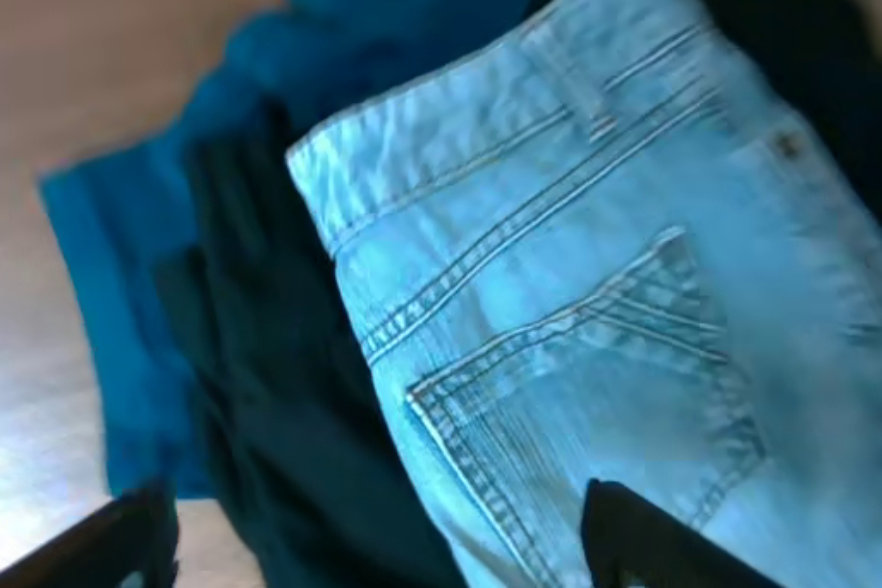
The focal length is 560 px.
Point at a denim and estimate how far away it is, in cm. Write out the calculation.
Location: (640, 317)
Edge pixels: (412, 479), (880, 231)
Size in the image = √((880 − 412)² + (479 − 231)²) = 530 px
Real size ≈ 21.1 cm
Depth = focal length × real size ÷ size in the image = 560 × 21.1 ÷ 530 = 22.3 cm
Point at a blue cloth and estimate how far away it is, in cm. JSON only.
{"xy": [318, 55], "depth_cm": 25.4}
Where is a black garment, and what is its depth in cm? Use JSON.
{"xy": [334, 526], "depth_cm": 22.5}
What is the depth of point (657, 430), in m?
0.225
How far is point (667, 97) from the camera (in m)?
0.217
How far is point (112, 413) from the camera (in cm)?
26.4
